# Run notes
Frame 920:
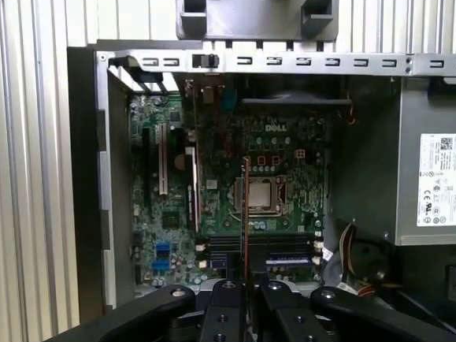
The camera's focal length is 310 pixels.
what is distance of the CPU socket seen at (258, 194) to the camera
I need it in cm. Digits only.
39.3
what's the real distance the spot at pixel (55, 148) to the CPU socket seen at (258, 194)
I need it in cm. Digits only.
26.2
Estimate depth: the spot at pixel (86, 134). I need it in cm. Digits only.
22.9
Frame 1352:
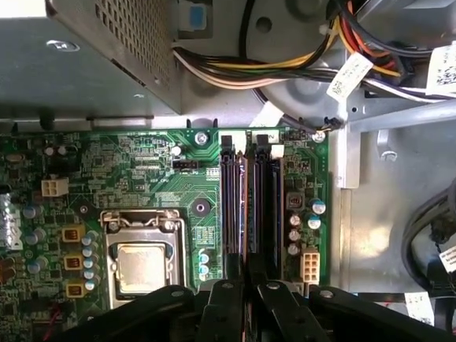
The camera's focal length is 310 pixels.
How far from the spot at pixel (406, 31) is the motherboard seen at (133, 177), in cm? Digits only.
17.4
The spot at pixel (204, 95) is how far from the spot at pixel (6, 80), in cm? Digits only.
12.1
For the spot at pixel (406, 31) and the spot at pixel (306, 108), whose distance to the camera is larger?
spot at pixel (306, 108)
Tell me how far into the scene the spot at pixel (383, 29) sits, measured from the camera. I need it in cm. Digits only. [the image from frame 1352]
16.2
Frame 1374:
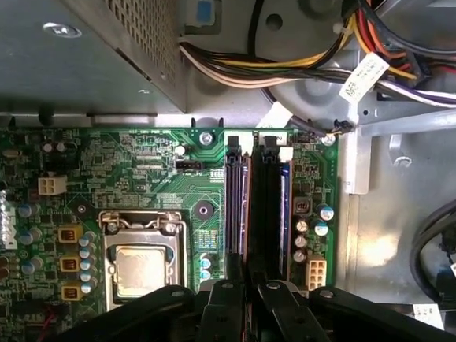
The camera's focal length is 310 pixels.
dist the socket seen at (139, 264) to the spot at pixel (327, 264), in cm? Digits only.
11.6
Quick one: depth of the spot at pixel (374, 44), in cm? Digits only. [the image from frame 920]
41.1
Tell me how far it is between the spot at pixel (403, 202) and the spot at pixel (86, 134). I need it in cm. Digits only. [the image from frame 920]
26.2
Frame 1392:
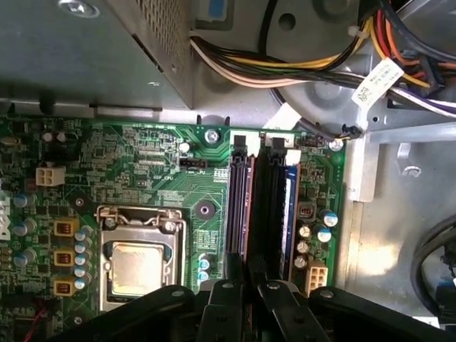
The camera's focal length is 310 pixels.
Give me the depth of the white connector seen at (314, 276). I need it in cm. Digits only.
17.9
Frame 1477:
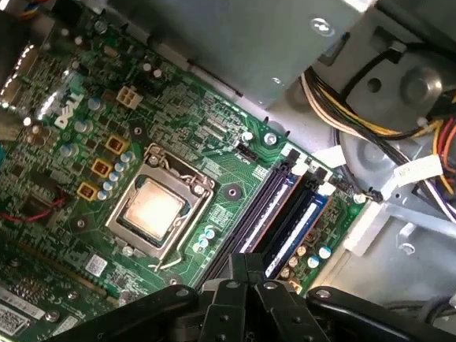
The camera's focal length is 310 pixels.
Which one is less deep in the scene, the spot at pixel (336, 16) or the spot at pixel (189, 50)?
spot at pixel (336, 16)
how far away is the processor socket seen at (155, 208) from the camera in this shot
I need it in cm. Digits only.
20.4
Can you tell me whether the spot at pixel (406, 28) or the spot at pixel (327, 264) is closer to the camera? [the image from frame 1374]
spot at pixel (406, 28)
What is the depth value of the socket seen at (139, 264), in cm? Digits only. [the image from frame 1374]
18.6
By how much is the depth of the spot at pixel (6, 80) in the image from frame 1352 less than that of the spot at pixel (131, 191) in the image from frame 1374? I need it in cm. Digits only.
9.4
